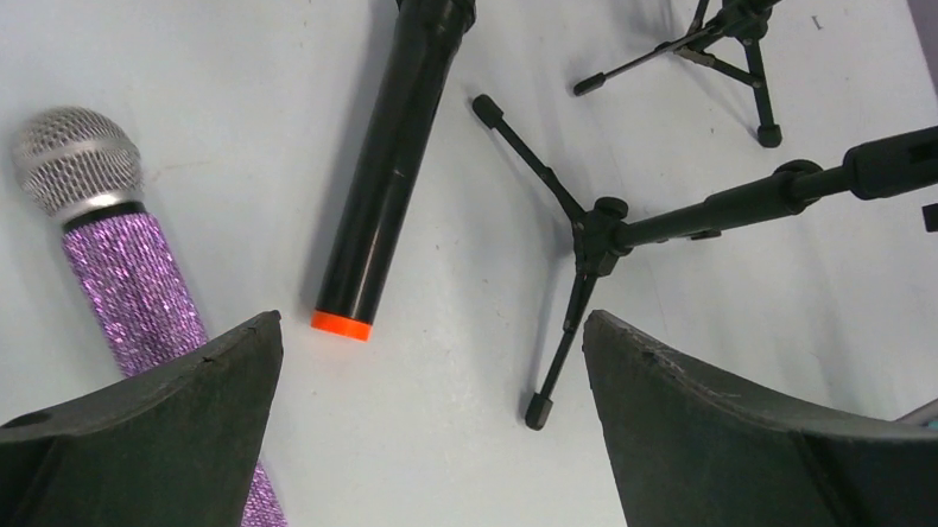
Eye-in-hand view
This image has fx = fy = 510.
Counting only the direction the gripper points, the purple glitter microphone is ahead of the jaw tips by 9.8 cm.
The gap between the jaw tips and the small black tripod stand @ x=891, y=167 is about 16.5 cm.
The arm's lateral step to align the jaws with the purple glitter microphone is 15.7 cm left.
